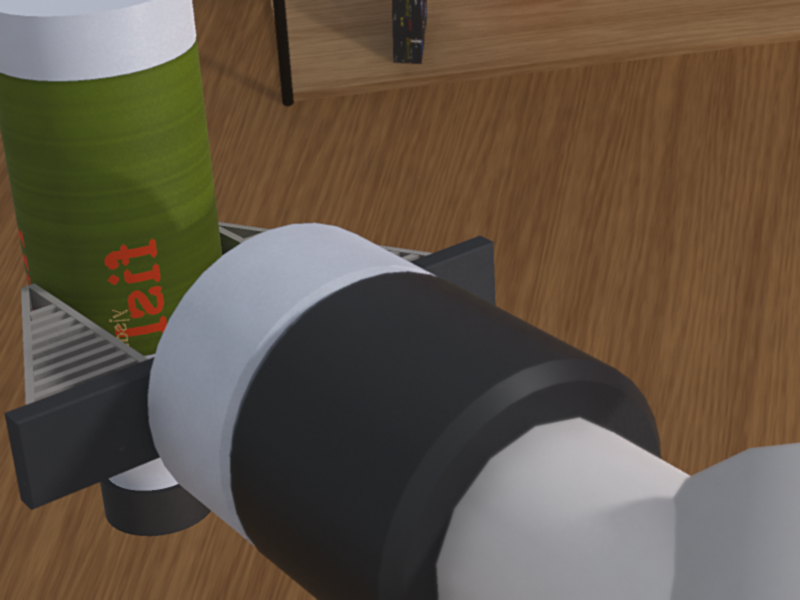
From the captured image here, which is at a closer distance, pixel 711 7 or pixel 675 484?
pixel 675 484

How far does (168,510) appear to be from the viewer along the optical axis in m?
0.442

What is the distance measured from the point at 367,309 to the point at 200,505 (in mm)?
146

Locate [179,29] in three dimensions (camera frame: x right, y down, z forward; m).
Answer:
(-0.051, -0.062, 0.388)

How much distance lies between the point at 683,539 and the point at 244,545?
145.9cm

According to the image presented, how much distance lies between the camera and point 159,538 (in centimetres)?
170.0

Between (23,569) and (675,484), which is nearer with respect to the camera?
(675,484)

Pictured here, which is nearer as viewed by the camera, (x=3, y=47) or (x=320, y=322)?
(x=320, y=322)

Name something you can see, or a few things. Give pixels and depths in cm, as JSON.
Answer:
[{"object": "bottle", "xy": [112, 185], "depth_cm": 39.0}]

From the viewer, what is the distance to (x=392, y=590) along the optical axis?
292 millimetres

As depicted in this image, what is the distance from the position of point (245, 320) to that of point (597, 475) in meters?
0.085

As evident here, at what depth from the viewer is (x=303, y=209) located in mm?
1992

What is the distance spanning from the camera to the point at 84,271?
1.312 ft

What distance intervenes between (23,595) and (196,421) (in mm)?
1390

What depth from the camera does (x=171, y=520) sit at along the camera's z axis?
1.456 feet

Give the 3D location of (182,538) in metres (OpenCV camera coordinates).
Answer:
(-0.219, 0.241, 1.700)

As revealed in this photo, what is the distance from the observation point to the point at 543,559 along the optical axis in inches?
10.87

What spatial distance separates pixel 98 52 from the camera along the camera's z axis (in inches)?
14.81
